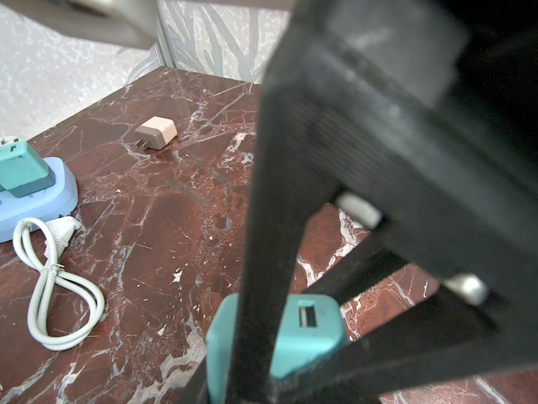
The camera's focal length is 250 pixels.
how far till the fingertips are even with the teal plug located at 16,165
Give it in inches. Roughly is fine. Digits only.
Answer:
8
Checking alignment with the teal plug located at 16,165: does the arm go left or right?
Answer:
left
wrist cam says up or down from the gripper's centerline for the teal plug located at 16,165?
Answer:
up
